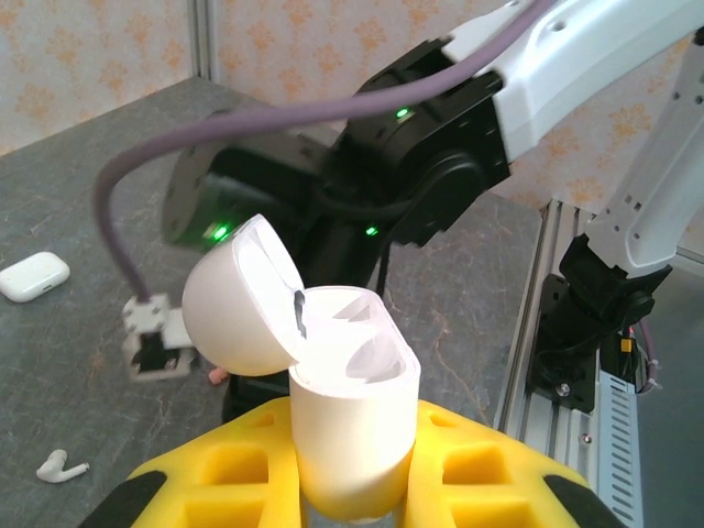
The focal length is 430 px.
| the white charging case @ <352, 407> z distance from camera | 0.060 metres |
| Euclidean distance the white charging case @ <352, 407> to point <130, 118> | 0.777 metres |
| point <32, 362> / point <591, 124> distance | 0.774 metres |
| farther object (point <501, 263> | point <185, 424>) | Point <501, 263> |
| range to point <497, 123> | 0.202 metres |
